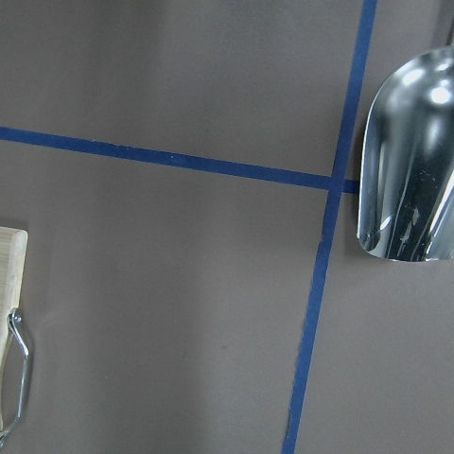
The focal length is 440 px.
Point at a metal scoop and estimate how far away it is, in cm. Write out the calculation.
Pixel: (439, 134)
Edge pixels: (428, 260), (446, 47)
Size in the image = sqrt((446 - 428)^2 + (260 - 47)^2) = 214 px
Actual size: about 14.4 cm
Distance = focal length * actual size / size in the image = 440 * 14.4 / 214 = 29.6 cm
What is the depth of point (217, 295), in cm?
34.3
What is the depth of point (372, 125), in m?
0.306
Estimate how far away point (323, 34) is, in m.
0.326
